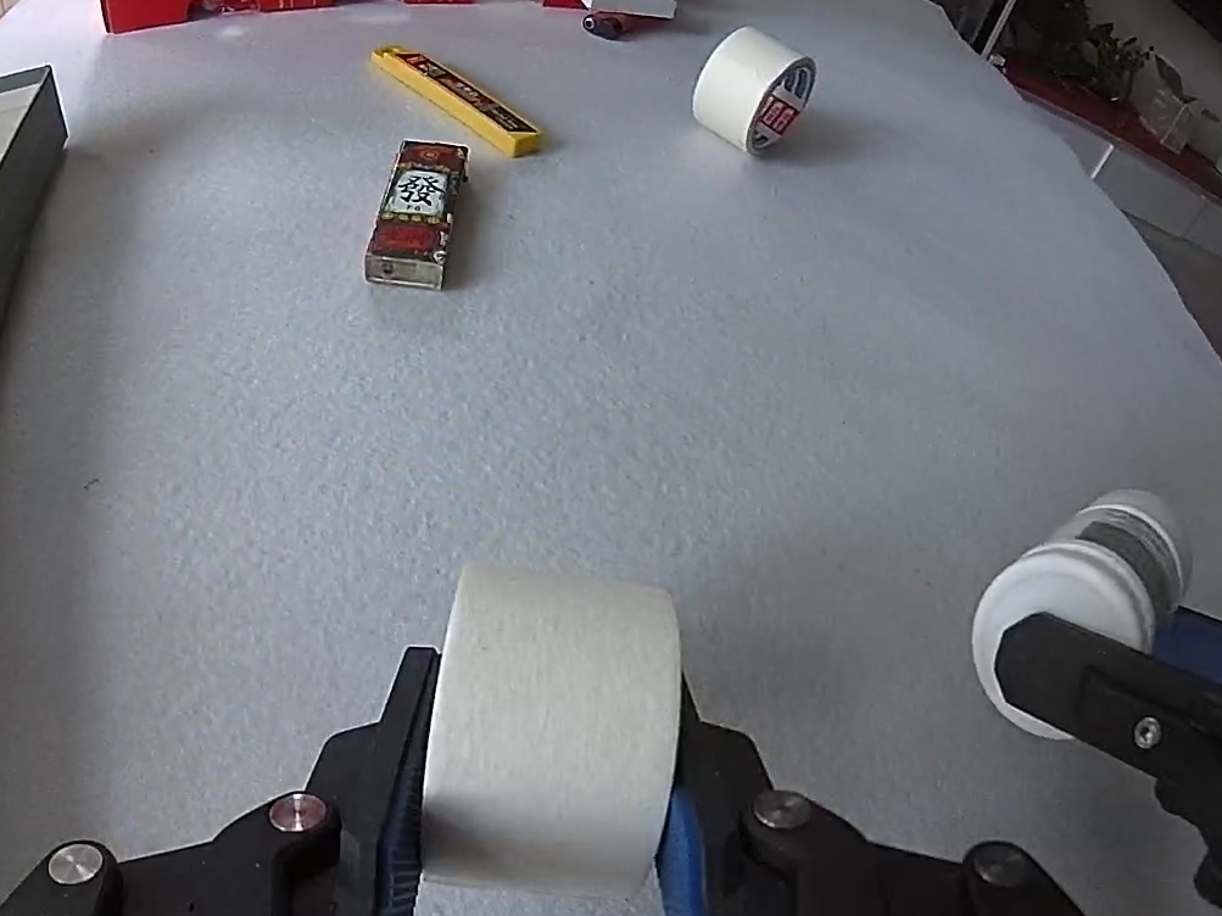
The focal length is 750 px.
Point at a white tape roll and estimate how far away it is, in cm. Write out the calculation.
Position in the image: (551, 753)
Edge pixels: (432, 720), (675, 749)
Size in pixels = sqrt((675 - 432)^2 + (749 - 720)^2) = 245 px
Physical size ≈ 2.9 cm
Distance from the camera = focal length * physical size / size in pixels = 750 * 2.9 / 245 = 8.9 cm
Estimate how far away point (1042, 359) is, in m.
0.260
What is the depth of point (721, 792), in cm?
8.2
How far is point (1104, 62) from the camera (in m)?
1.324
